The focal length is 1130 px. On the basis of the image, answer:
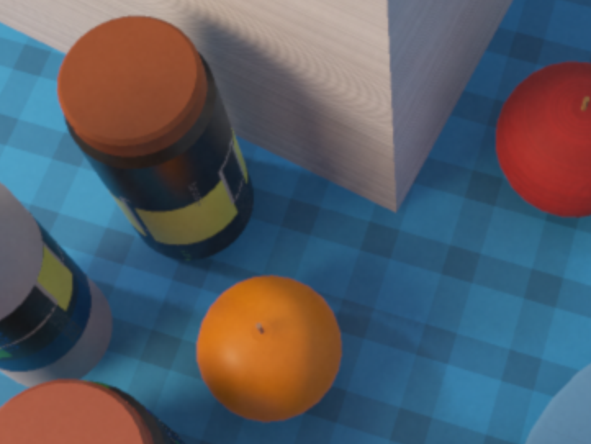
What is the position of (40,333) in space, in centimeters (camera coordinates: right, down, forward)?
(-10.9, 4.7, 50.0)

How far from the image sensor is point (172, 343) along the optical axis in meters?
0.57

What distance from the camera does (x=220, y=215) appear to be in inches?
21.46

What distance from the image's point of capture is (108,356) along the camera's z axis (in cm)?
57.6

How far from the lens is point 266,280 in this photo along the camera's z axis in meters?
0.53

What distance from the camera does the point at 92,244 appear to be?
0.60 m

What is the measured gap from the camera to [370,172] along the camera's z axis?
1.812 ft

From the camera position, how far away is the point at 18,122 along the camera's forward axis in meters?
0.63

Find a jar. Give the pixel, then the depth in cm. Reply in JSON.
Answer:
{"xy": [157, 135], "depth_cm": 45.2}

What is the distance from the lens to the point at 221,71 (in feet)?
1.75
